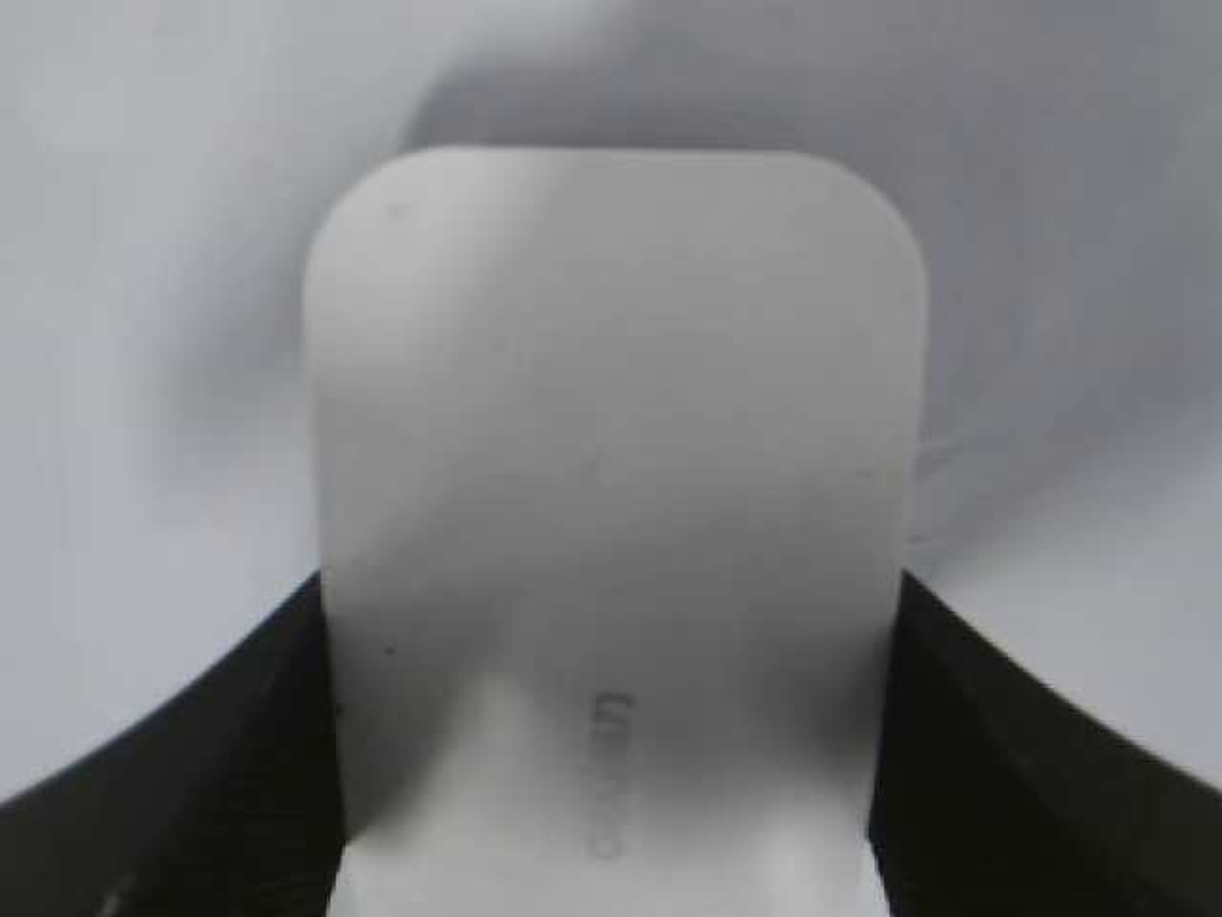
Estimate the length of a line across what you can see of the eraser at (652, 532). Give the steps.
Actual size ≈ 5.9 cm
Opposite edges: (319, 532), (904, 532)
Size in pixels = 904 - 319 = 585 px
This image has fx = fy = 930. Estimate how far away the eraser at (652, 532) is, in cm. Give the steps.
Depth = focal length * actual size / size in pixels = 930 * 5.9 / 585 = 9.4 cm
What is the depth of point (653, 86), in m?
0.128
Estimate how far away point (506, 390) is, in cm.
9.0
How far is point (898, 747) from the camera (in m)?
0.098
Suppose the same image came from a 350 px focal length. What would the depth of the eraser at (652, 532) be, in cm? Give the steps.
Depth = focal length * actual size / size in pixels = 350 * 5.9 / 585 = 3.5 cm
